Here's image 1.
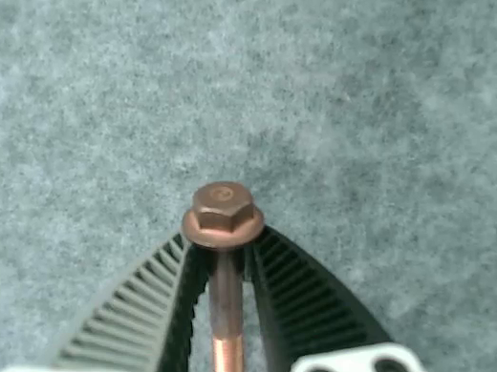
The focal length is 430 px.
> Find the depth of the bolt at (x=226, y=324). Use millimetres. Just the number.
123
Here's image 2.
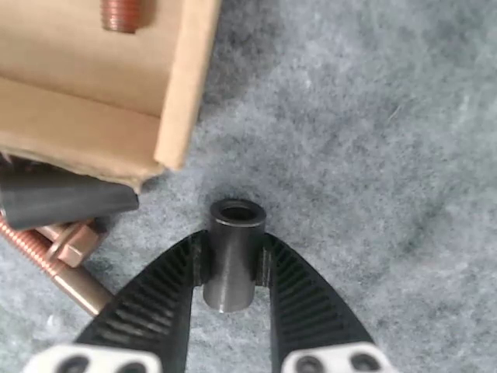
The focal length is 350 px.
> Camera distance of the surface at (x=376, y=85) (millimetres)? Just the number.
108
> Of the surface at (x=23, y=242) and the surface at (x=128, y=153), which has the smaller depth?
surface at (x=128, y=153)
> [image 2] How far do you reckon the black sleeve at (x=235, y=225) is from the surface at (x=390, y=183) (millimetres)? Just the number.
55
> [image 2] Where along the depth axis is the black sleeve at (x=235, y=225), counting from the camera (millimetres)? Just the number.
105
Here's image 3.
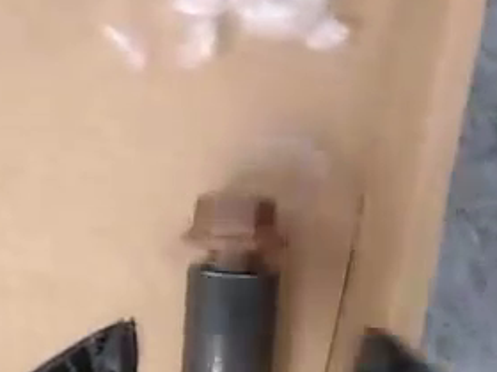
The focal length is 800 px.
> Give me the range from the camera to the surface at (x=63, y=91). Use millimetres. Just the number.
194
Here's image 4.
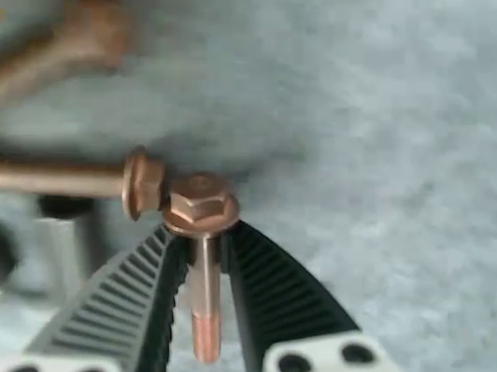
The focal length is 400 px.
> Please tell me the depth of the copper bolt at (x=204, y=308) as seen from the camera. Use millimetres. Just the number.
129
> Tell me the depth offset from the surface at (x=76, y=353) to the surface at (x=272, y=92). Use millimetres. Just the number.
29
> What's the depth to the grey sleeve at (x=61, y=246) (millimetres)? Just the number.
121
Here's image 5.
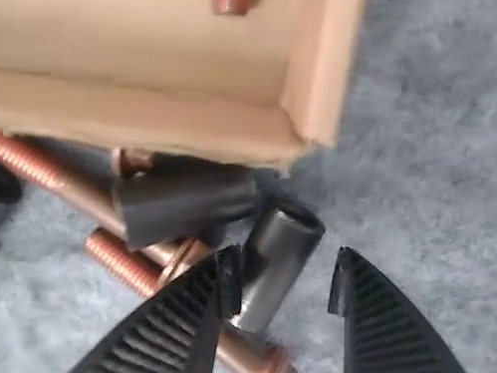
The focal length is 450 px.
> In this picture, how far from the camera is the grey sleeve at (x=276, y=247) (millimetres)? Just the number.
119
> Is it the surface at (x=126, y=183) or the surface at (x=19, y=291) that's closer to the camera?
surface at (x=126, y=183)
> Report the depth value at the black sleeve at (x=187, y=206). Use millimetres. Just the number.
116
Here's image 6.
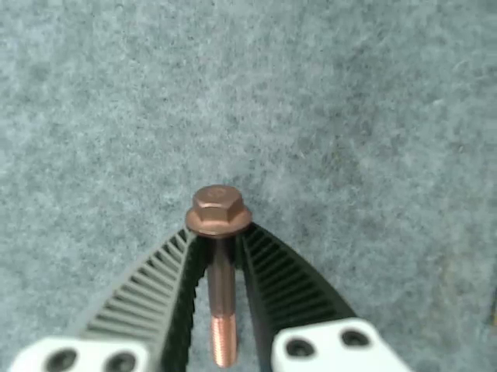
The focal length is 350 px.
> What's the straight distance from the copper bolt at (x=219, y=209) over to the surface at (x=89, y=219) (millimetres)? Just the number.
58
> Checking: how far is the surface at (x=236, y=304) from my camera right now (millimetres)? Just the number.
139
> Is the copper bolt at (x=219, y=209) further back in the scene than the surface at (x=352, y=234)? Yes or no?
no
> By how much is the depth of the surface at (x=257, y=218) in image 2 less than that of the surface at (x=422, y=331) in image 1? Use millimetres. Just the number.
22
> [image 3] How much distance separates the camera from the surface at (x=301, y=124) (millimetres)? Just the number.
193
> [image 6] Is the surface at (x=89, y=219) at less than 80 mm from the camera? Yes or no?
no
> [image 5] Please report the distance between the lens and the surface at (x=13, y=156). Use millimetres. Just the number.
132
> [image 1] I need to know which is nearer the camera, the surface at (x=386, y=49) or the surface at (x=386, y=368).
surface at (x=386, y=368)
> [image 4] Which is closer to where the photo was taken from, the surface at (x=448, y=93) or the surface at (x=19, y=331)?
surface at (x=448, y=93)
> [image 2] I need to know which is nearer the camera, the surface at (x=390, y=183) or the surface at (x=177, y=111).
surface at (x=177, y=111)
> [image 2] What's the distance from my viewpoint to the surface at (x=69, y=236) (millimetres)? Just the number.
110
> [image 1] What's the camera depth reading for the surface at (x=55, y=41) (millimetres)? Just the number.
128
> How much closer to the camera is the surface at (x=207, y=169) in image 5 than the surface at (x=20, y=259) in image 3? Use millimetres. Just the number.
70
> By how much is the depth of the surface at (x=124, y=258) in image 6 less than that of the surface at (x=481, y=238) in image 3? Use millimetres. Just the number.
48
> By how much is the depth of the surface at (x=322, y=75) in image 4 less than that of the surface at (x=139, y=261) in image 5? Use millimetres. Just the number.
29
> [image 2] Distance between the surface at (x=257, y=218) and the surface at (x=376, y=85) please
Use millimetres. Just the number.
55
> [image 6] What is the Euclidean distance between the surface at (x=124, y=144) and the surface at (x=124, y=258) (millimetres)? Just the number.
45
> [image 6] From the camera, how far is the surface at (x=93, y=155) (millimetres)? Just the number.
139
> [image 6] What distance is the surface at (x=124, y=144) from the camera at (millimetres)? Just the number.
140
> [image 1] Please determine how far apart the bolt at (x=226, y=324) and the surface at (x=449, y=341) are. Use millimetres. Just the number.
69
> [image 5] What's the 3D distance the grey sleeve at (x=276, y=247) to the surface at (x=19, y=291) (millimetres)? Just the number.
87
